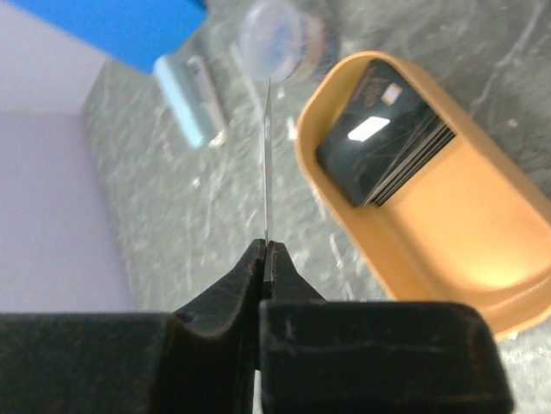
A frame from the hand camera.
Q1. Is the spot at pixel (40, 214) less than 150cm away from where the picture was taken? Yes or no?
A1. yes

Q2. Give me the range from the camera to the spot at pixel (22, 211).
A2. The camera is 65.6cm from the spot at pixel (22, 211).

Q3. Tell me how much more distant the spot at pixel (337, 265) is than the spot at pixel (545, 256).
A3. 12.1cm, approximately.

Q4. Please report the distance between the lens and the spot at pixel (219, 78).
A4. The depth is 41.0cm.

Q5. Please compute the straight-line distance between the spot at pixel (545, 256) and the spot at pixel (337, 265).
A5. That's roughly 15.9cm.

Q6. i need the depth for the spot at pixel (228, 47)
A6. That's 39.0cm.

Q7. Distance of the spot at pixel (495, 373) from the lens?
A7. About 3.0cm.

